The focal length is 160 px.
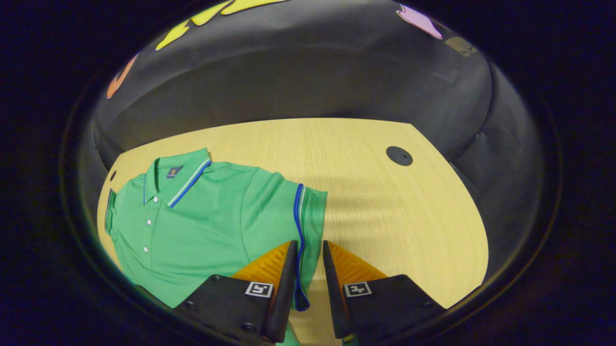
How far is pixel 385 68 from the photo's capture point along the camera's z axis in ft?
0.701

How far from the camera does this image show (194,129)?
0.972 feet

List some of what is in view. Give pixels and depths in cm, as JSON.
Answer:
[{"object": "wooden table", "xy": [394, 216], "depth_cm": 16.3}, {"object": "sleeve", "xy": [303, 226], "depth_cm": 15.9}]

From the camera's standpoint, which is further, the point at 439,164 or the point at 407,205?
the point at 439,164

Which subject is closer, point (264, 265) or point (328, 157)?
point (264, 265)

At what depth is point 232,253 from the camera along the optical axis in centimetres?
12.8

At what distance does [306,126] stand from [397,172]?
0.200 m

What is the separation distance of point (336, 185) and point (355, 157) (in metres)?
0.074

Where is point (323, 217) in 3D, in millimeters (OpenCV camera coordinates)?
(17, 51, 168)

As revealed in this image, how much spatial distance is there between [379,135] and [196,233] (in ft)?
1.189

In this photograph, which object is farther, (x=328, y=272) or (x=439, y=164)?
(x=439, y=164)

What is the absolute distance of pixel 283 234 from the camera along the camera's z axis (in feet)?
0.491

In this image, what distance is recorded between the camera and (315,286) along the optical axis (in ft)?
0.376

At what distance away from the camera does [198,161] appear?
21.0cm

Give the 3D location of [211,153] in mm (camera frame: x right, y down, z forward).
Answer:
(-178, -49, 240)

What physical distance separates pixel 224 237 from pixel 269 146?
178 mm

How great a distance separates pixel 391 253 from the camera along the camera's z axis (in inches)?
5.18

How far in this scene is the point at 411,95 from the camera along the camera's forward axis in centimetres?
26.4
